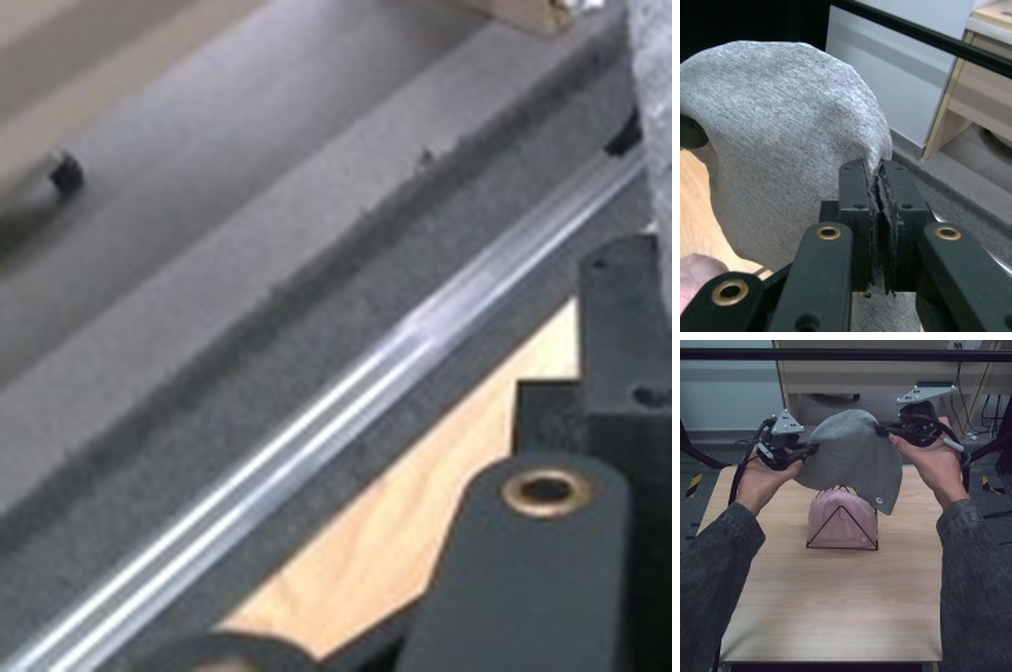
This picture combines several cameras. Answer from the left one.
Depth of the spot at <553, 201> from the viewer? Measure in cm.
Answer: 141.4 cm
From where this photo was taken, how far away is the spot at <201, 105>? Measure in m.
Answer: 1.898 m
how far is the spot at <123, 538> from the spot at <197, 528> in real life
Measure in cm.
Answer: 9.2 cm
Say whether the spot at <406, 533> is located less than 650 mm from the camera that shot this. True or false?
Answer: true
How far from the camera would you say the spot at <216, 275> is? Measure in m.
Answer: 1.573 m
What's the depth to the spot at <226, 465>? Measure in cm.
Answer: 133.6 cm
